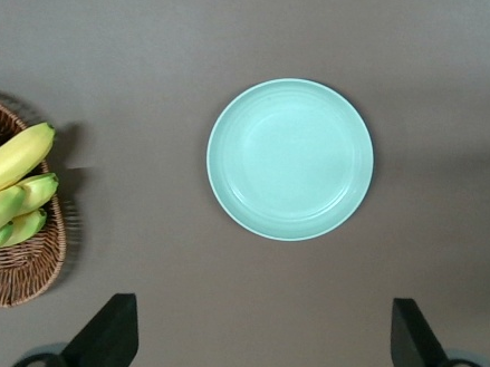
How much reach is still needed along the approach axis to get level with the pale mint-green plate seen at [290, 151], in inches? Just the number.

14.8

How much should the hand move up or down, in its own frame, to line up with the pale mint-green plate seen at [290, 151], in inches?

1.5 up

